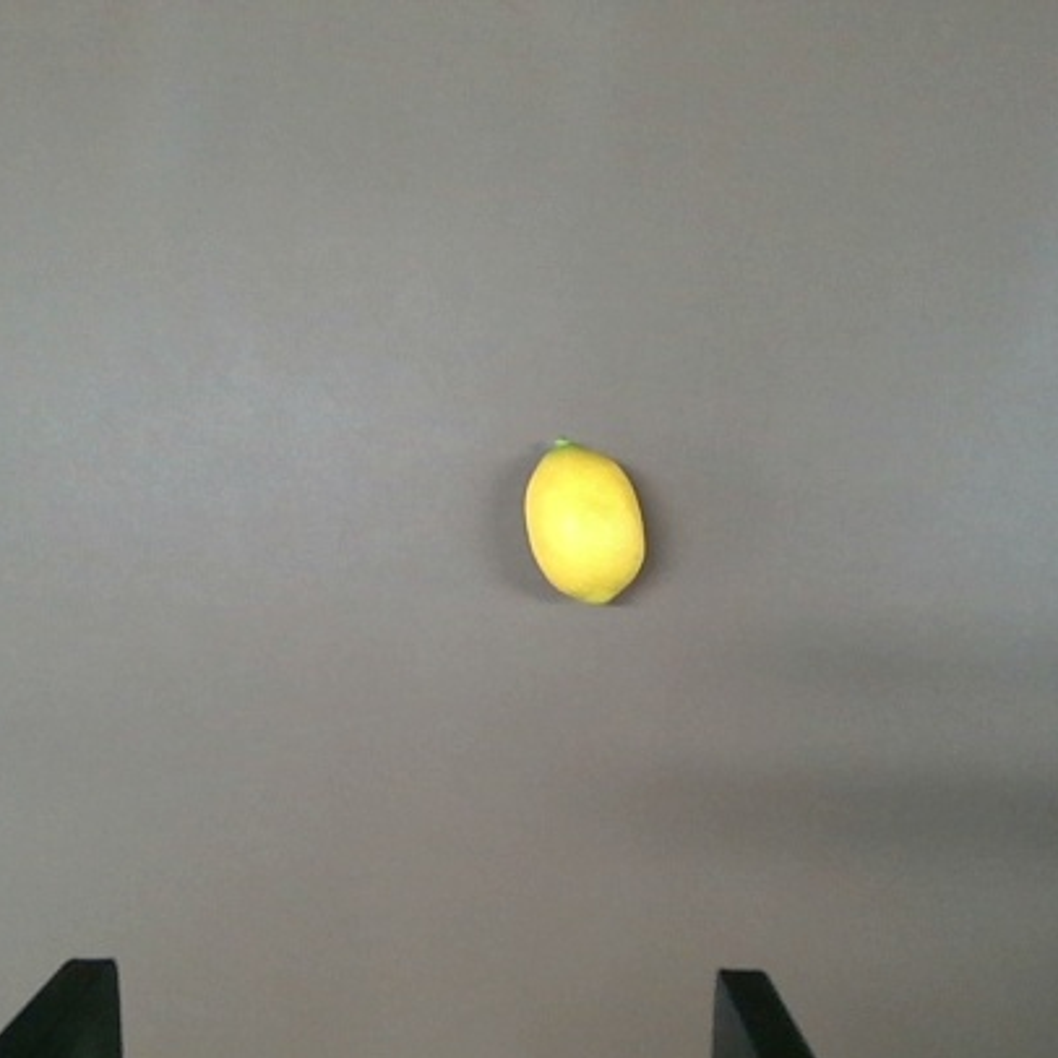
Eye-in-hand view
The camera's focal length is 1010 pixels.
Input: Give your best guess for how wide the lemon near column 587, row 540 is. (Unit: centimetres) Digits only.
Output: 6.0
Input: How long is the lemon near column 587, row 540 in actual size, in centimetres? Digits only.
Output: 8.8
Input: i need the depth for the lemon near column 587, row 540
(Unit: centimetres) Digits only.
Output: 53.5
